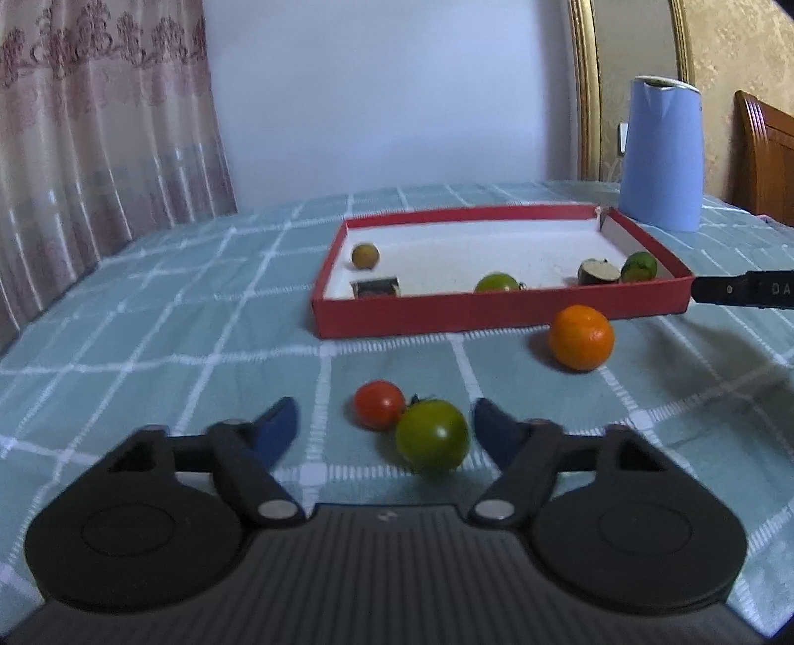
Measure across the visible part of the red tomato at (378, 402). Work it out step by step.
True size ~ 2.6 cm
Endpoints: (366, 427), (389, 382)
Apparent size = sqrt((389 - 366)**2 + (427 - 382)**2) = 51 px
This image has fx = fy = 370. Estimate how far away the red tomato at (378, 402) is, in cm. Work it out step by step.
Depth = focal length * true size / apparent size = 370 * 2.6 / 51 = 18.9 cm
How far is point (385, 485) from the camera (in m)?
0.158
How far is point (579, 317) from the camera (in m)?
0.204
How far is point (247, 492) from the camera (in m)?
0.065
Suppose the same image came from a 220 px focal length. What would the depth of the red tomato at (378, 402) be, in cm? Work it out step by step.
Depth = focal length * true size / apparent size = 220 * 2.6 / 51 = 11.2 cm
